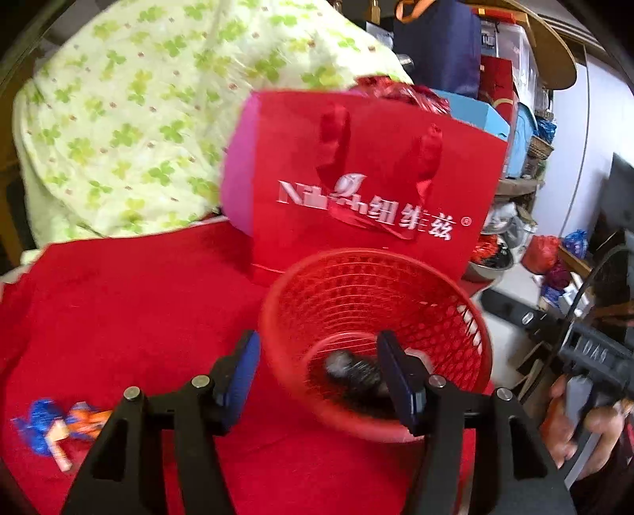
The actual distance between pixel (117, 176) and pixel (343, 97) is close to 0.819 m.
Measured from the camera, the farther of pixel (162, 209) and pixel (291, 99) is pixel (162, 209).
Of pixel (375, 187) and pixel (117, 176), the one with the larger depth is pixel (117, 176).
From the camera's viewpoint, the farther of pixel (470, 141) and pixel (321, 334) is pixel (321, 334).
Straight-line distance, pixel (470, 141) to pixel (291, 99): 0.234 m.
Along the camera's viewing axis, pixel (343, 97) is 0.238 m out.
The distance of pixel (375, 187) from pixel (162, 209) is about 0.690 m.
